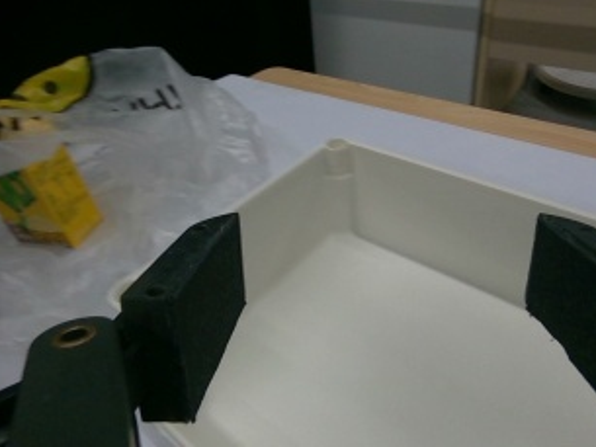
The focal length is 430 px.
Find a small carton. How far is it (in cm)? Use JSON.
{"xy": [43, 202], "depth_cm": 34.2}
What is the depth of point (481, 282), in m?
0.29
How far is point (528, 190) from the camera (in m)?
0.38
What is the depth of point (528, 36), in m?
1.35
